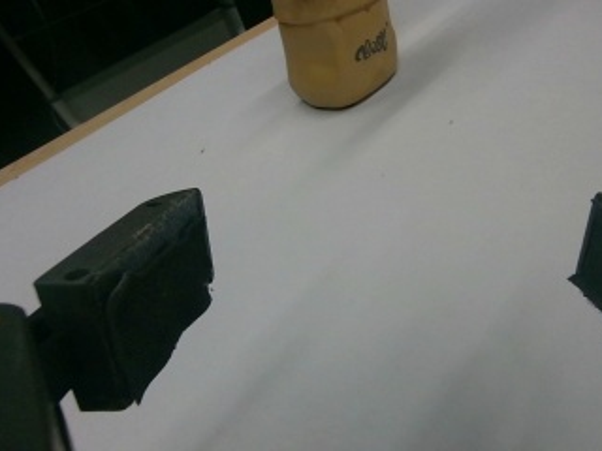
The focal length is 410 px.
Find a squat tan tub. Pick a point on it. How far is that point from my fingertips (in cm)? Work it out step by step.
Where the fingertips would meet: pixel (402, 248), depth: about 11.2 cm
Squat tan tub: pixel (337, 49), depth: about 26.2 cm
Forward = object depth - fingertip depth = 26.2 - 11.2 = 15.0 cm
Right of the fingertips: about -2.7 cm
Down from the fingertips: about -12.0 cm
Straight-line distance = sqrt(forward^2 + right^2 + down^2) = sqrt(15.0^2 + (-2.7)^2 + (-12.0)^2) = 19.4 cm
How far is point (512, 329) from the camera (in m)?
0.15
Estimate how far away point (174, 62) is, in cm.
162.1
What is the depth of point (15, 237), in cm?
26.7
